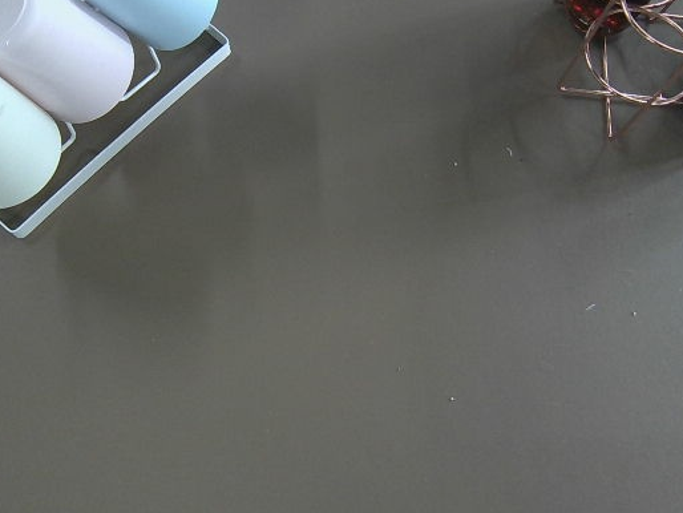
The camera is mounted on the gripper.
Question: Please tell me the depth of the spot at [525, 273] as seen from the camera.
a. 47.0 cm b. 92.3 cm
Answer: a

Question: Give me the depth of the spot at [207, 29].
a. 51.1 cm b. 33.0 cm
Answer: a

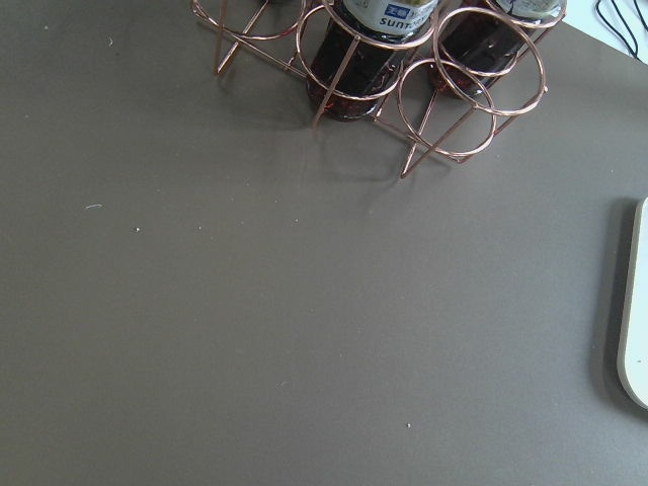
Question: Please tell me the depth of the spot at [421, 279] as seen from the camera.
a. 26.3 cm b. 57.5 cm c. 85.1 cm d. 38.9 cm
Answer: d

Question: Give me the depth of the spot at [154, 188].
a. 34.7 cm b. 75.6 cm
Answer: a

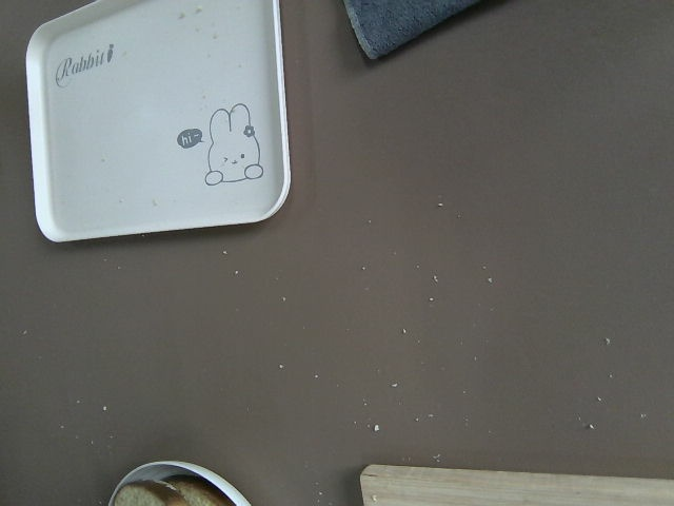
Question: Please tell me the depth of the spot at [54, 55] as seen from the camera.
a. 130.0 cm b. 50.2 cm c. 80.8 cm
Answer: b

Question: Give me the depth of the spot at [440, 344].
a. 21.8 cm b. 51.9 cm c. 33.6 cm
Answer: c

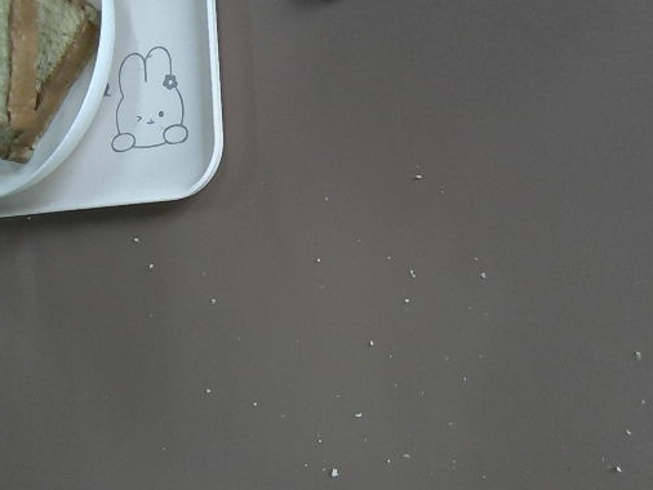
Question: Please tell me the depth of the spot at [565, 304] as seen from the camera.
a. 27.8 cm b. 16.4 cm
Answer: a

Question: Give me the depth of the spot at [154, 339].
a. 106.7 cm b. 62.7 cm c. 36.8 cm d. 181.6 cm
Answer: c

